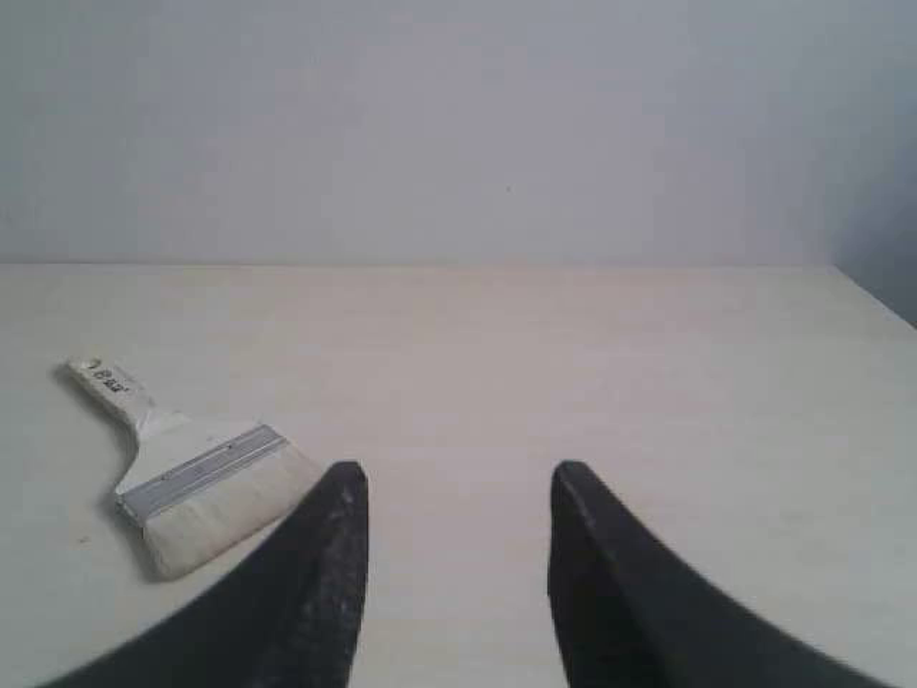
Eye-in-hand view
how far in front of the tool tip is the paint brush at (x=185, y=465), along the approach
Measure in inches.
Approximately 10.4 in.
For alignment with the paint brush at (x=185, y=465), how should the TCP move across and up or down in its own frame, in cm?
15.7 cm to the left; 15.7 cm down.
